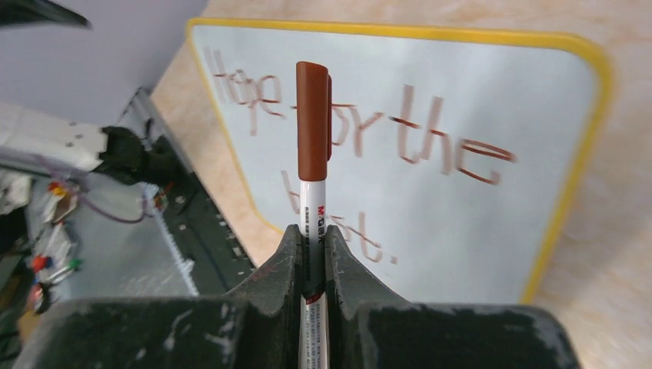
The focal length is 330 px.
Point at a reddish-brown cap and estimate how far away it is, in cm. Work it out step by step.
Location: (313, 104)
Opposite edges: (312, 63), (314, 180)
Size in pixels = √((314 - 312)² + (180 - 63)²) = 117 px
True size ≈ 4.1 cm
Depth = focal length · true size / size in pixels = 330 · 4.1 / 117 = 11.6 cm
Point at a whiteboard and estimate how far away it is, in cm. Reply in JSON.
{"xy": [469, 107], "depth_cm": 18.1}
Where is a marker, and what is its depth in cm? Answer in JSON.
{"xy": [313, 78], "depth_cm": 11.2}
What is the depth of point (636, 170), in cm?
29.6
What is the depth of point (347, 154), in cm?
27.4
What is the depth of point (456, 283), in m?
0.275
